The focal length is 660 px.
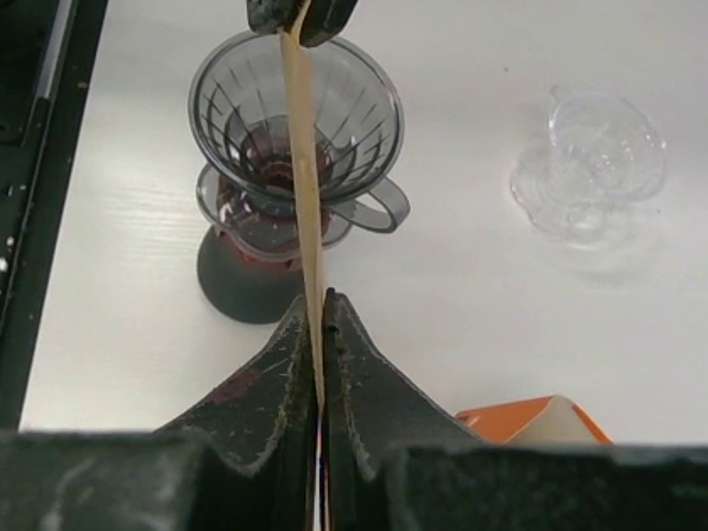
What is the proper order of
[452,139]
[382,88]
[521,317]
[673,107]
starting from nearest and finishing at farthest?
[382,88] → [521,317] → [452,139] → [673,107]

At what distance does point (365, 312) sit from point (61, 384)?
220 mm

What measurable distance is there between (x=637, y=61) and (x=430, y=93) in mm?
252

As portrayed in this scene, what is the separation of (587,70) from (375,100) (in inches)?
16.44

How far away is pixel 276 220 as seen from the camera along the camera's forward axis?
0.33 m

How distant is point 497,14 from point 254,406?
0.67 metres

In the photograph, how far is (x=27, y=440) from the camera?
3.4cm

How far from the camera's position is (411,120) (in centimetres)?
59.2

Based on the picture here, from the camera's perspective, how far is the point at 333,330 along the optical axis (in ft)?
0.39

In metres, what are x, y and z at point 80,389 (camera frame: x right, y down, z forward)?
(-0.183, 0.083, 0.443)

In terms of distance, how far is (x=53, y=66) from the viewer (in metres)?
0.53

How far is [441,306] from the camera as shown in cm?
52.9

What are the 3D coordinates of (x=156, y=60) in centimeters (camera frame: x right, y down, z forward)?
(-17.1, -17.7, 55.7)

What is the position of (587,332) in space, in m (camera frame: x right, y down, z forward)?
(0.191, 0.054, 0.551)

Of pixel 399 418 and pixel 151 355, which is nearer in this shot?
pixel 399 418

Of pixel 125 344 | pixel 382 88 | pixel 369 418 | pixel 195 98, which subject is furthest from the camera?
pixel 125 344

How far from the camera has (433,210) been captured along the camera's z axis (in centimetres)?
56.2

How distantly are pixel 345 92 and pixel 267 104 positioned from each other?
0.144ft

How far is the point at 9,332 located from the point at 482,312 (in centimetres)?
34.9

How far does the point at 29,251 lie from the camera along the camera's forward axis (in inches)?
18.65

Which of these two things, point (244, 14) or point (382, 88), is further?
point (244, 14)

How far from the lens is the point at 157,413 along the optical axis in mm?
448

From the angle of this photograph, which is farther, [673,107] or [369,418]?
[673,107]
